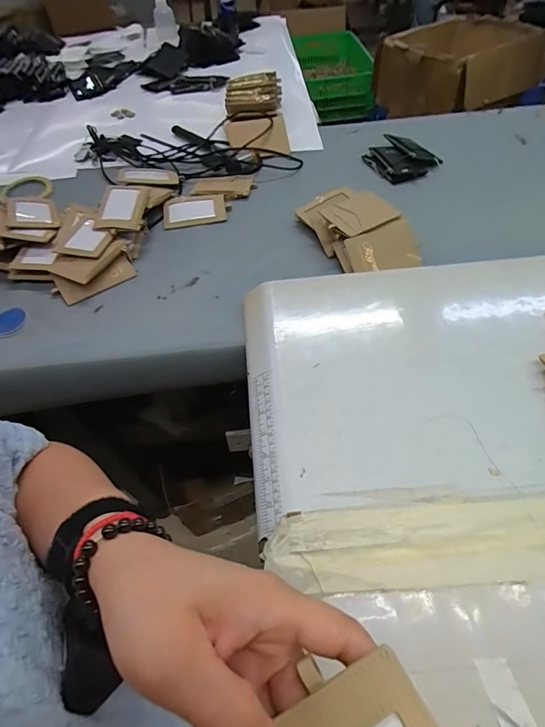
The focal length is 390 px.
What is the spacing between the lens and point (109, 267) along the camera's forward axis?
59.9cm

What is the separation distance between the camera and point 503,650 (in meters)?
0.299

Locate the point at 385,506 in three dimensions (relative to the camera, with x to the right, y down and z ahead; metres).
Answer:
(0.105, 0.132, 0.364)

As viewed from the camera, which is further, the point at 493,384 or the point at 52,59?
the point at 52,59

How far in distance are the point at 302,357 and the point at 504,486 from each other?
0.786ft

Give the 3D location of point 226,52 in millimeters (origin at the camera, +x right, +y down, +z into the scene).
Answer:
(-134, -896, 1131)

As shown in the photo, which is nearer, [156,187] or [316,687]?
[316,687]

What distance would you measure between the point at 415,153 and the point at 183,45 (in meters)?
0.803

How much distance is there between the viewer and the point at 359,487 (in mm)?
375

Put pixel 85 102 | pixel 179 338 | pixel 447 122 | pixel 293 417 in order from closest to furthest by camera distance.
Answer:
pixel 293 417 → pixel 179 338 → pixel 447 122 → pixel 85 102

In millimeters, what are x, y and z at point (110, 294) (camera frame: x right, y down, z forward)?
(-244, -104, 594)

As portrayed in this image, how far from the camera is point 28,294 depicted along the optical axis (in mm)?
594

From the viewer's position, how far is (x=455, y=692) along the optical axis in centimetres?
28.9

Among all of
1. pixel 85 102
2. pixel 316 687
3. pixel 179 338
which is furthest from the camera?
pixel 85 102

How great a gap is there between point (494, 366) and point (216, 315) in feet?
1.171

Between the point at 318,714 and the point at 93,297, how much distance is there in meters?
0.567

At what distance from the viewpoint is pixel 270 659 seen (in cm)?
17.5

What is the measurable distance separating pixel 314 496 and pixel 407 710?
222mm

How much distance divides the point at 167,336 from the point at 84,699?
404 millimetres

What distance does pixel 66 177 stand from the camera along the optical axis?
802mm

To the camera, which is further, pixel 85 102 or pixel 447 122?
pixel 85 102

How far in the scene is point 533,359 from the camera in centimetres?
44.0

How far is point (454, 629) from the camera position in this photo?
0.309m
